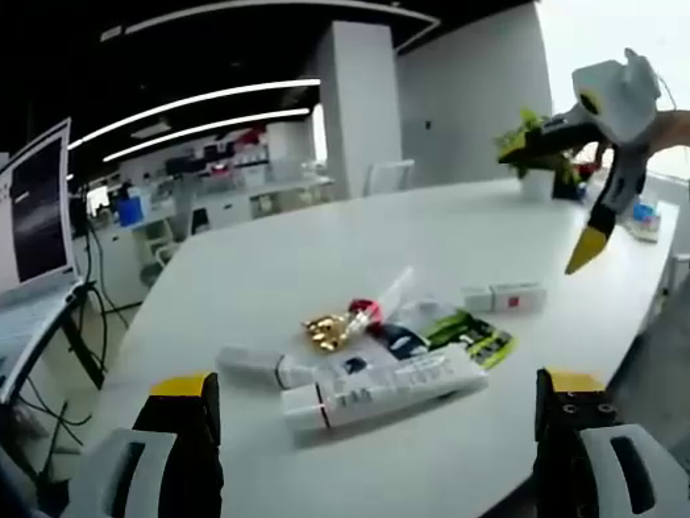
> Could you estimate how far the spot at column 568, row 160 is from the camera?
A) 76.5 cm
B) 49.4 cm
A
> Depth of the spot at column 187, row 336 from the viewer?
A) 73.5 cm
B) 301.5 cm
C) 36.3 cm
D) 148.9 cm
C
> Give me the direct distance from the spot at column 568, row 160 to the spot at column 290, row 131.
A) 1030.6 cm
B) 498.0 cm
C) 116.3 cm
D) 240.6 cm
B
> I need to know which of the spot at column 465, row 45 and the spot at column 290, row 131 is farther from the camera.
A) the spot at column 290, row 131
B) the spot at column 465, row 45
A
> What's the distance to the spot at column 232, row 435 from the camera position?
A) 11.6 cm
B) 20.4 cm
B
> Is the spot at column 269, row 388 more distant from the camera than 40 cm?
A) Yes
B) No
B
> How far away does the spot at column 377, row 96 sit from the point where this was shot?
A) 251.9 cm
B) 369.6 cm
A
